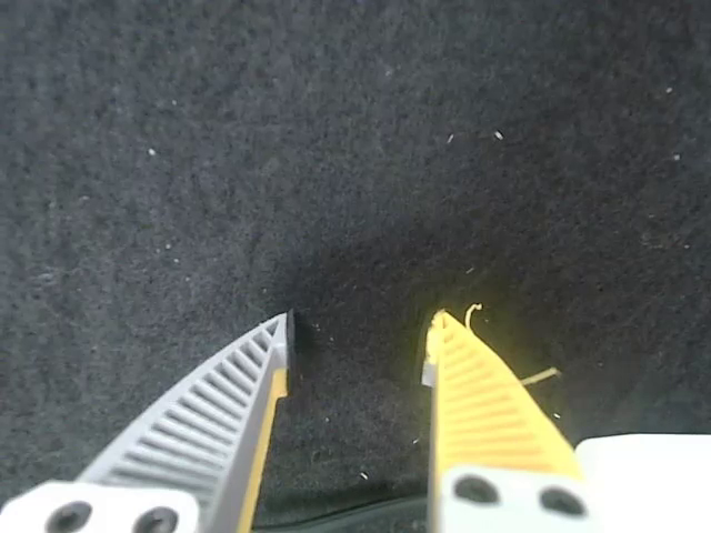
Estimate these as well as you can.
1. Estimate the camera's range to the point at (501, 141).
110 millimeters
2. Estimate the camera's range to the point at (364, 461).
132 millimeters
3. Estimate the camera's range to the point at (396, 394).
127 millimeters
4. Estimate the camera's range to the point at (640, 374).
129 millimeters
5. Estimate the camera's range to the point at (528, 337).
124 millimeters
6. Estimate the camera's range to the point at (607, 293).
122 millimeters
